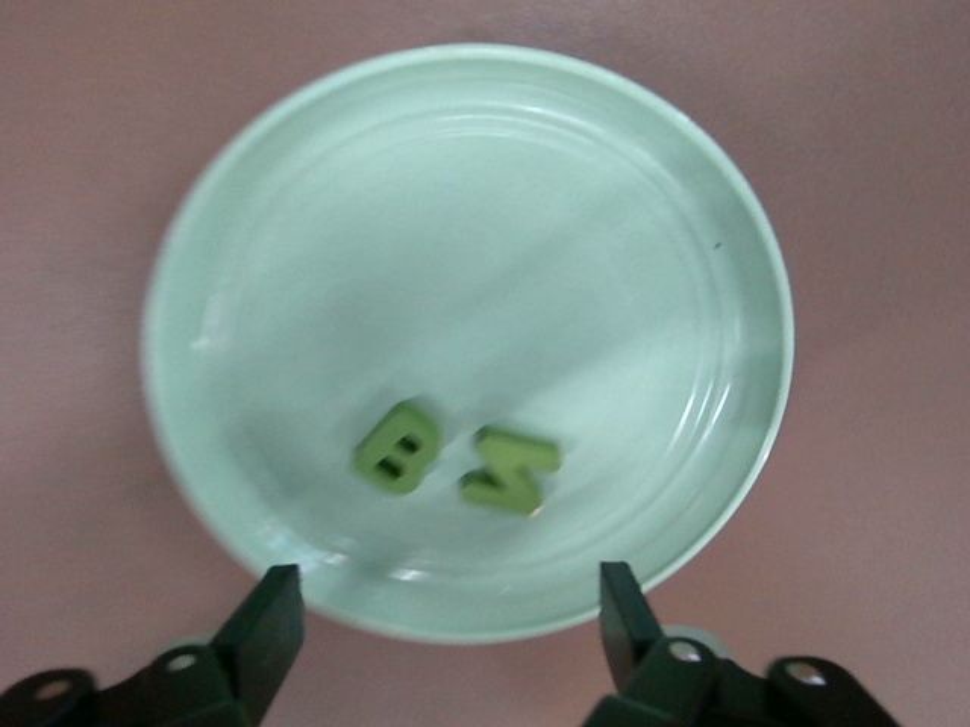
gap fingertips the green plate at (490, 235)	0.10 m
